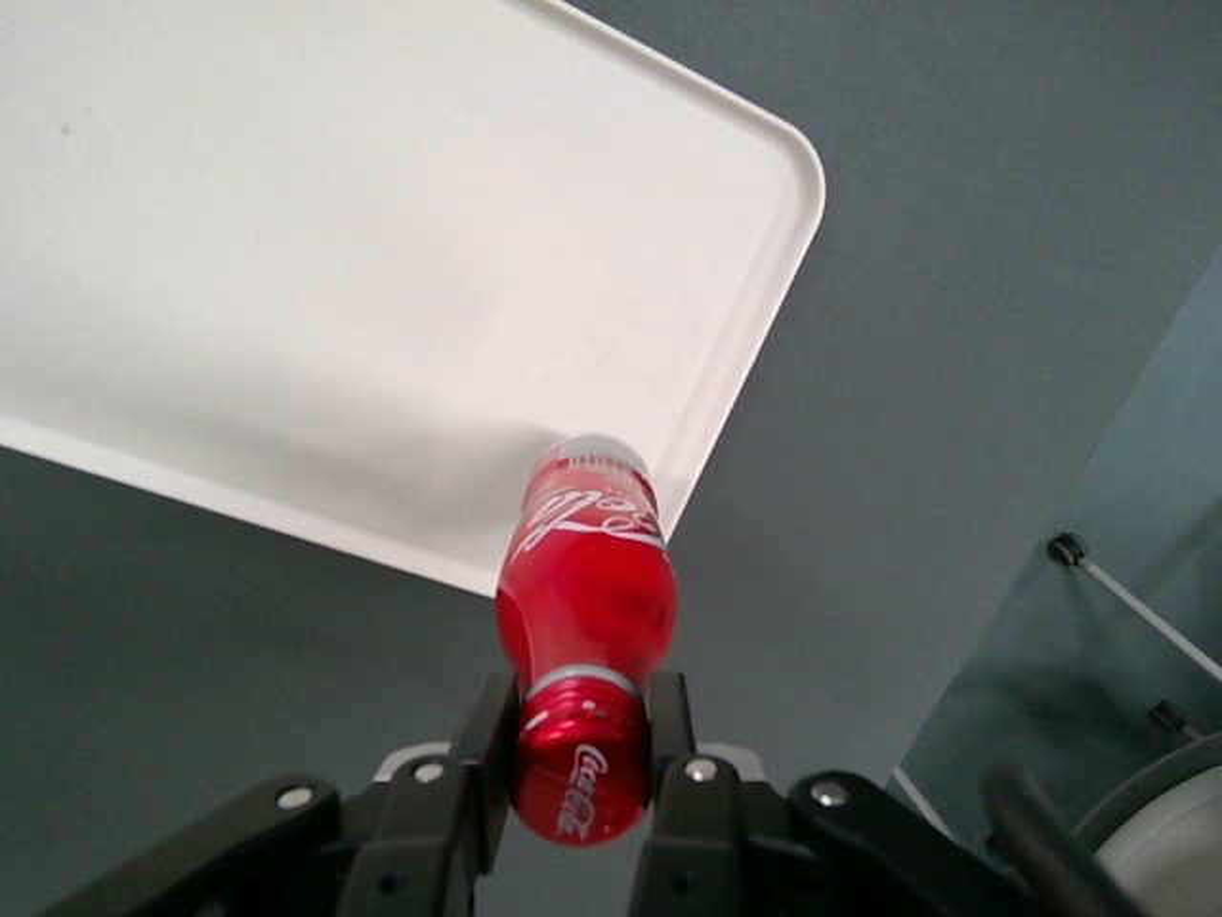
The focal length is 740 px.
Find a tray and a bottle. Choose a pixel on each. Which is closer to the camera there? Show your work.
Tray: pixel (346, 268), depth ≈ 31.4 cm
Bottle: pixel (583, 575), depth ≈ 16.5 cm
Depths: 16.5 < 31.4
Answer: bottle
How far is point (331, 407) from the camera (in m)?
0.332
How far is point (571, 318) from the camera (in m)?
0.336
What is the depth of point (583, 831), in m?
0.133
